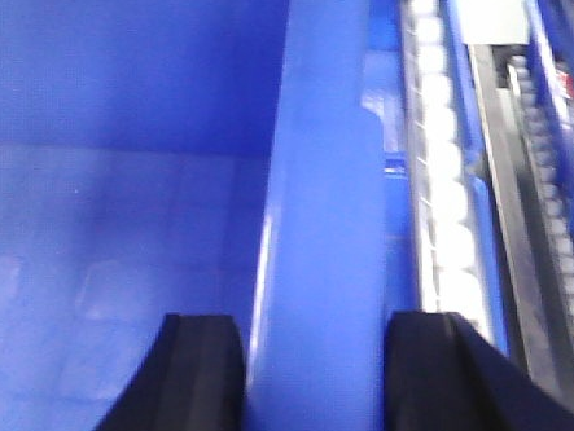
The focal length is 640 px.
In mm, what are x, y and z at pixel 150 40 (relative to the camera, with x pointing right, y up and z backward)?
(-54, 70, -254)

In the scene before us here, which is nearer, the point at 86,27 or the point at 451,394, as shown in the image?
the point at 451,394

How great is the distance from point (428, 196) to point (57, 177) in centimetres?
24.6

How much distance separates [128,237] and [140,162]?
0.04 meters

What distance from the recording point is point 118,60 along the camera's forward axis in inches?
10.51

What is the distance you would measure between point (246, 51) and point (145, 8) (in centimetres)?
4.2

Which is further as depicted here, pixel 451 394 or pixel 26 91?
pixel 26 91

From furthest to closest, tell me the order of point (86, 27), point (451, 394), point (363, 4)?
point (86, 27) > point (363, 4) > point (451, 394)

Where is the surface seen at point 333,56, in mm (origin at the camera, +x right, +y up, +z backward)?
(11, 37, -147)

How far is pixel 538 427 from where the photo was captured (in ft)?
0.25

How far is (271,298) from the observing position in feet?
0.37

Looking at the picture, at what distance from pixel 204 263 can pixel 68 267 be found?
62 millimetres

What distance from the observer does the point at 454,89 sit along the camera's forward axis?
0.52 meters

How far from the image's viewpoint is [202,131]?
1.018ft

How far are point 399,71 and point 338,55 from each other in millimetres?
413

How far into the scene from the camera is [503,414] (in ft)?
0.26

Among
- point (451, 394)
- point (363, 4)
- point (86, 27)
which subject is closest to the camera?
point (451, 394)

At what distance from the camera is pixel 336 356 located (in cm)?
10.4

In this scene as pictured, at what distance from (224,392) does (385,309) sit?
3.2cm

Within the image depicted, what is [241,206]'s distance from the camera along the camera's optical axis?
32.3 cm

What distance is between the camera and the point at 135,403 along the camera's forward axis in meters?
0.09

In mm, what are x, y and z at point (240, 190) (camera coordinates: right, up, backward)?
(-24, 13, -327)
